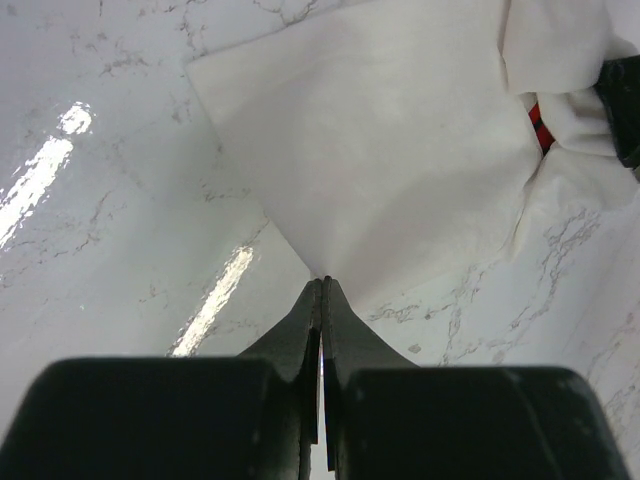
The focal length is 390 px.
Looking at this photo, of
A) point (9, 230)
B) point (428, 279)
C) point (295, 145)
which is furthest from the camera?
point (428, 279)

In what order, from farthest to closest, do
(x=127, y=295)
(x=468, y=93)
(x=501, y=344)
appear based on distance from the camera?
(x=501, y=344), (x=468, y=93), (x=127, y=295)

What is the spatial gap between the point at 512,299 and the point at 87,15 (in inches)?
12.63

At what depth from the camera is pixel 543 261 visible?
0.319m

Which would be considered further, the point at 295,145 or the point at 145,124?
the point at 295,145

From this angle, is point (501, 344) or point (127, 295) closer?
point (127, 295)

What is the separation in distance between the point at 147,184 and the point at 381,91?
5.27 inches

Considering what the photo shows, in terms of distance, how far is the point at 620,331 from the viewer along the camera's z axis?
0.400 meters

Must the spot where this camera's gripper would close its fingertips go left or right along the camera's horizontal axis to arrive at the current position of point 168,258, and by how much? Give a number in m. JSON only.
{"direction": "left", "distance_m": 0.074}

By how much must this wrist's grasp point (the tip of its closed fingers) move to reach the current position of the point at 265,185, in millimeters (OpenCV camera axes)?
(-30, -48, 55)

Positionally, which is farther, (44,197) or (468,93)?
(468,93)

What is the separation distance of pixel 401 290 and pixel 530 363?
0.565 ft

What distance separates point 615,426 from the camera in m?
0.439

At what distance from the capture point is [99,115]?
0.165 meters

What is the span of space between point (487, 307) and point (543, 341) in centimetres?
8.7

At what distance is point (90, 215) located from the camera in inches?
6.74

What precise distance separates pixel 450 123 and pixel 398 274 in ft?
0.326

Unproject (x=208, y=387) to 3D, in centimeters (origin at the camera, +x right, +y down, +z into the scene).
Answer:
(-1.0, 1.2, 3.3)

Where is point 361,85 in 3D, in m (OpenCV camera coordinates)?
(0.020, -0.086, 0.215)

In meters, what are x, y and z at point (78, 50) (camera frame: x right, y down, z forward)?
(-0.100, -0.078, 0.157)

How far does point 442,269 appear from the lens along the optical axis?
265mm

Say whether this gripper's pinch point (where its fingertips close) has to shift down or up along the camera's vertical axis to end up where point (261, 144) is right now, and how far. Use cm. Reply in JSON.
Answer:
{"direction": "up", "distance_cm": 6.8}

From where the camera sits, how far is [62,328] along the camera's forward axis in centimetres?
17.5

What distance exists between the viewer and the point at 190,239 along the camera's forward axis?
192mm

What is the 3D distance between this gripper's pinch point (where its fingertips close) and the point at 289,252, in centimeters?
7.2

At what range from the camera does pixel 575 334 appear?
36.3cm

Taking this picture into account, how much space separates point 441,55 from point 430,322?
17.3 centimetres
